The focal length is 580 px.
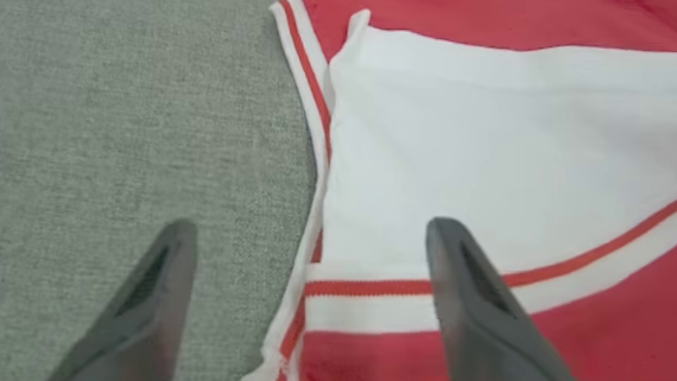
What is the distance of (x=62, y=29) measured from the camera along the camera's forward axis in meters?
0.189

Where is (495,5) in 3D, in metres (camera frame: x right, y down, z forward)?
(0.070, -0.084, 0.265)

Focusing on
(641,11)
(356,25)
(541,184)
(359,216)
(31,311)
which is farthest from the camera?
(641,11)

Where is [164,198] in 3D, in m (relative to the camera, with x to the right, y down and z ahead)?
(-0.049, 0.002, 0.160)

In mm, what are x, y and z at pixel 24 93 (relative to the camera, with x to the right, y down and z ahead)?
(-95, -29, 168)

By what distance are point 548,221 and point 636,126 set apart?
5.4 cm

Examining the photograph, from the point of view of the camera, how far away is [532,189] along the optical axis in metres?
0.188

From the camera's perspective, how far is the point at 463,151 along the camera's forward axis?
191 mm

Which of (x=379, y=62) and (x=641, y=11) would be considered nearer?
(x=379, y=62)

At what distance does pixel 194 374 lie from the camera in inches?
5.36

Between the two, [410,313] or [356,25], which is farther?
[356,25]

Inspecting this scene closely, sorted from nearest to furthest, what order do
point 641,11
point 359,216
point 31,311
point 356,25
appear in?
point 31,311, point 359,216, point 356,25, point 641,11

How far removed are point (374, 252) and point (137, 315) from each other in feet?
0.258

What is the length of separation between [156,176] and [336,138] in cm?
5.5

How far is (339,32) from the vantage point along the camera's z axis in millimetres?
216

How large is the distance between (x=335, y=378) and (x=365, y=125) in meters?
0.083

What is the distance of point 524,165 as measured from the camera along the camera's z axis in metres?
0.194

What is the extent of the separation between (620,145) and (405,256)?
0.098 meters

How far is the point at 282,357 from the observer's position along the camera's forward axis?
137 millimetres

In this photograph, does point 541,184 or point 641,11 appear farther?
point 641,11

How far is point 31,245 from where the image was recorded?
0.142m

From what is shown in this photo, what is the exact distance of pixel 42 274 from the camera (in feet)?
0.455

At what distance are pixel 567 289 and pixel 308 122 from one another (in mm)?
92
